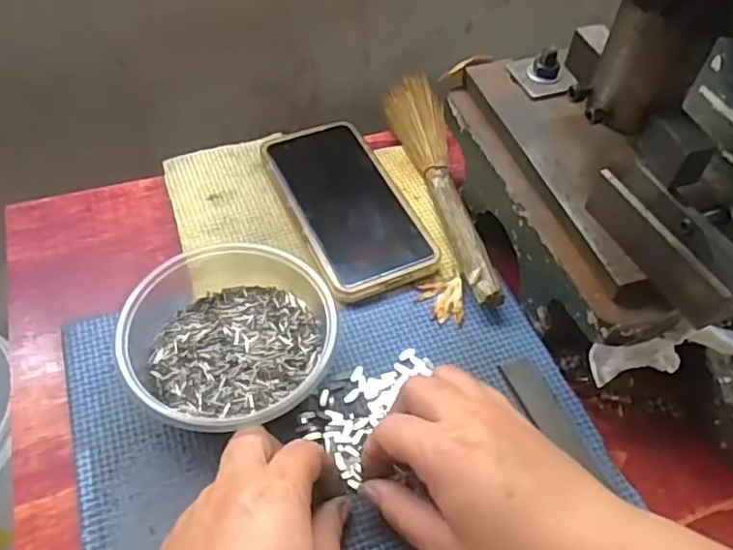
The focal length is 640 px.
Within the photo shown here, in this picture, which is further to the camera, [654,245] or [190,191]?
[190,191]

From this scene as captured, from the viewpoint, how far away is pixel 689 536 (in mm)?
257

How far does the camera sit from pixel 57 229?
1.469ft

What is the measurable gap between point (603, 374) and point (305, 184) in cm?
23.2

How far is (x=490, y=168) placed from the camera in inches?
15.88

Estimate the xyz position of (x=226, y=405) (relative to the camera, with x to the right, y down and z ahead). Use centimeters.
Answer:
(-7.4, 6.8, 33.4)

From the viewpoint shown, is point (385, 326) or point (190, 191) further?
point (190, 191)

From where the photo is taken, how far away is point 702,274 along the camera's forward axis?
29.8cm

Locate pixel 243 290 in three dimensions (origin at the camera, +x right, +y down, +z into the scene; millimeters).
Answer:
(-74, 9, 385)

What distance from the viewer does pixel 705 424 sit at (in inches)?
14.51

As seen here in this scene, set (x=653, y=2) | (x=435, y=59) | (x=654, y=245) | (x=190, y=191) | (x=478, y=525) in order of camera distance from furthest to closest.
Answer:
(x=435, y=59), (x=190, y=191), (x=654, y=245), (x=653, y=2), (x=478, y=525)

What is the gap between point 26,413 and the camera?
36.0 cm

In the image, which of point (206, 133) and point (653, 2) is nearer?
point (653, 2)

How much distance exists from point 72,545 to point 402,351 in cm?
20.3

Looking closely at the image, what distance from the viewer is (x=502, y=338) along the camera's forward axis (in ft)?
1.300

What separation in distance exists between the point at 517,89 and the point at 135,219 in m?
0.283

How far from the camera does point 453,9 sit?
60.7cm

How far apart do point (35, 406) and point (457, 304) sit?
0.257m

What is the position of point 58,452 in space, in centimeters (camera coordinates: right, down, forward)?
(-16.8, 9.7, 34.7)

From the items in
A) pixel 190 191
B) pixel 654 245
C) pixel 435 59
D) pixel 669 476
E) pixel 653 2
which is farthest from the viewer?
pixel 435 59

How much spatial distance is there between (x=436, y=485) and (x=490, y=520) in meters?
0.025

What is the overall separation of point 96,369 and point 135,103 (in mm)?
346

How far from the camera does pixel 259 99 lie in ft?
2.132
